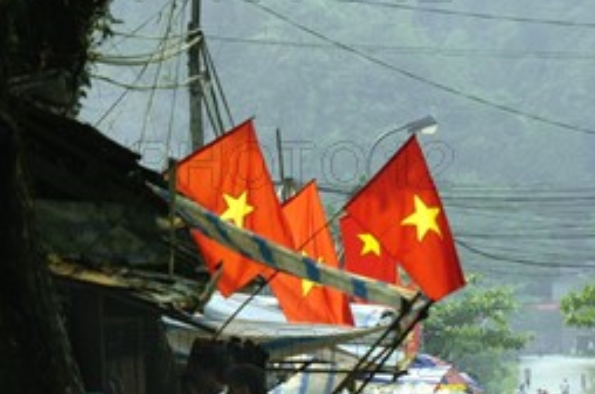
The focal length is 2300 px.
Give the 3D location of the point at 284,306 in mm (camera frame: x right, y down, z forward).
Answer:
(-113, 960, 20266)

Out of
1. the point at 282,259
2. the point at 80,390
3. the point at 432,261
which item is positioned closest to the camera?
the point at 80,390

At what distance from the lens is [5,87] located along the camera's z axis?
1184cm

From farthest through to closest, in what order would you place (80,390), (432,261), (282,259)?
(432,261), (282,259), (80,390)

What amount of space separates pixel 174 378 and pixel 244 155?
2101 millimetres

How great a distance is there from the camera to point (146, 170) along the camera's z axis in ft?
47.5

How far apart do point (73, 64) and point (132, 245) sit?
6.48 feet

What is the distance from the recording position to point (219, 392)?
49.8ft

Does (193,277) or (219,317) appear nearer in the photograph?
(193,277)

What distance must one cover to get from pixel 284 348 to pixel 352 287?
564 centimetres

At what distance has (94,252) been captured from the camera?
46.4 feet

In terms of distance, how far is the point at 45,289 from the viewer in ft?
37.7

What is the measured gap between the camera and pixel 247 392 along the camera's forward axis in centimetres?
1416

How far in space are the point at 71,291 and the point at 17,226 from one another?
17.3 feet

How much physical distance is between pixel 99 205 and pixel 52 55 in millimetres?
1593

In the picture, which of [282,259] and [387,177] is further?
[387,177]

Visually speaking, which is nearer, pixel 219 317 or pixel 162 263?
pixel 162 263

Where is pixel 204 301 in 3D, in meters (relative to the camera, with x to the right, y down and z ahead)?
(-0.59, 0.67, 14.69)

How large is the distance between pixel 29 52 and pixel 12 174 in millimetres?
4154

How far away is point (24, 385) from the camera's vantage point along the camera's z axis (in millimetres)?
11375

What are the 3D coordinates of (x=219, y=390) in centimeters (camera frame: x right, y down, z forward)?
(-52, 127, 1515)

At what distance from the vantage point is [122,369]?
1919 centimetres

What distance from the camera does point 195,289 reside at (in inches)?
591
